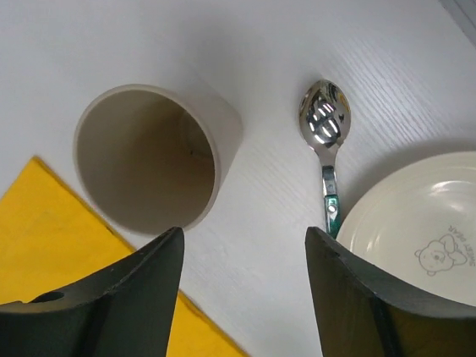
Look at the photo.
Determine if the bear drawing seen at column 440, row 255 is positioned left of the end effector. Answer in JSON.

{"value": false}

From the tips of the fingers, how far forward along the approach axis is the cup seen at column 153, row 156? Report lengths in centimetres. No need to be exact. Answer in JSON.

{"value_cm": 10}

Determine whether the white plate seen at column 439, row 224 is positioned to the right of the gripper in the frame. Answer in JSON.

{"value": true}

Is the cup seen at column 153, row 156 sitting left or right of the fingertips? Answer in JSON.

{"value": "left"}

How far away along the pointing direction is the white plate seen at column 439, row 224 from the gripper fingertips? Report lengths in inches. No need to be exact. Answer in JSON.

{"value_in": 3}

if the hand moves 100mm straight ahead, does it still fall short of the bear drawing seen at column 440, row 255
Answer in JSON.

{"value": false}

